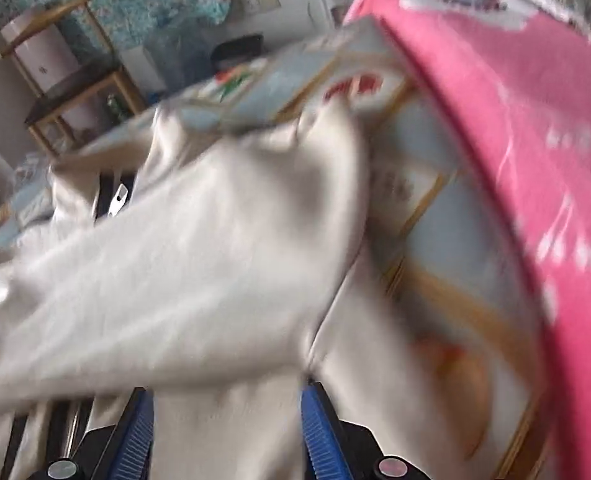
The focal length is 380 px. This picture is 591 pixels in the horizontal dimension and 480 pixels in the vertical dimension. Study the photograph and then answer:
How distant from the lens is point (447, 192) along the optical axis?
0.243m

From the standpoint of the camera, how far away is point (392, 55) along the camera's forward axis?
375mm

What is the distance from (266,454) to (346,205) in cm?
14.3

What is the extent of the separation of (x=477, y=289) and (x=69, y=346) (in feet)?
0.840

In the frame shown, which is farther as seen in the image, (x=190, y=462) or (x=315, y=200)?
(x=315, y=200)

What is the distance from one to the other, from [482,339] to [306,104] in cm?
26.8

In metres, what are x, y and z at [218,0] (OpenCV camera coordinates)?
(-0.306, -1.172, 1.564)

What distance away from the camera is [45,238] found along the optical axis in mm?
319

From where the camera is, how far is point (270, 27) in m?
1.689

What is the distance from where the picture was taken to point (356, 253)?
20.4 centimetres

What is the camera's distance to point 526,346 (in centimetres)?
17.0

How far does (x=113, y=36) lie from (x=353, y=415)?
1.948 meters

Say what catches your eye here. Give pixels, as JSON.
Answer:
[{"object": "pink blanket", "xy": [590, 218]}]

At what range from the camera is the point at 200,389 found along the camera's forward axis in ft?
0.648

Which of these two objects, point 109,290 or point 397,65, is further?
point 397,65

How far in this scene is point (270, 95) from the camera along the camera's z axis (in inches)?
15.62

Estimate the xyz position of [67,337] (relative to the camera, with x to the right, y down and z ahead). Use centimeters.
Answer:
(-15.4, 6.3, 22.0)
